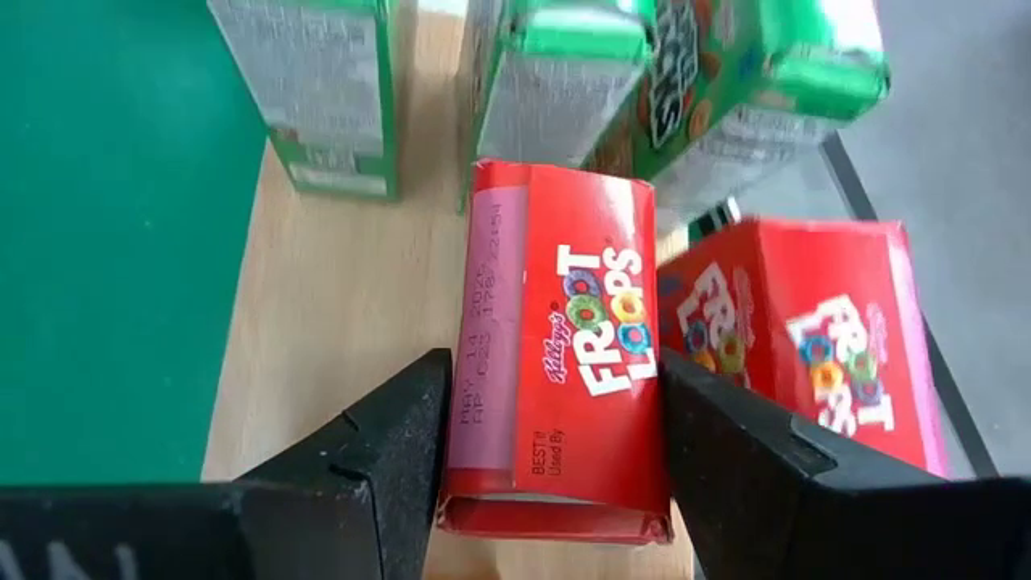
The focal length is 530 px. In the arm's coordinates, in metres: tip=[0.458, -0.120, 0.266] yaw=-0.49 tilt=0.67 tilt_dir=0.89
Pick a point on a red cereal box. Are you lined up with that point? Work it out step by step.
Red cereal box: pixel (559, 348)
Spot straight below the gripper: (561, 375)
Gap right in the image ≈ -0.005 m
Gap up in the image ≈ 0.002 m
Image right, in the arm's axes = (cos(yaw), sin(yaw)) = (cos(-0.49), sin(-0.49)) = (0.882, -0.471)
Image up, in the arm's axes = (-sin(yaw), cos(yaw)) = (0.471, 0.882)
Move = gap right × image right + gap up × image up = -0.005 × (0.882, -0.471) + 0.002 × (0.471, 0.882) = (-0.003, 0.004) m
Target = tip + move = (0.458, -0.120) + (-0.003, 0.004) = (0.455, -0.116) m
Length of the move = √((-0.003)² + 0.004²) = 0.005 m
Lined up (within 0.02 m)? 0.005 < 0.02, so yes
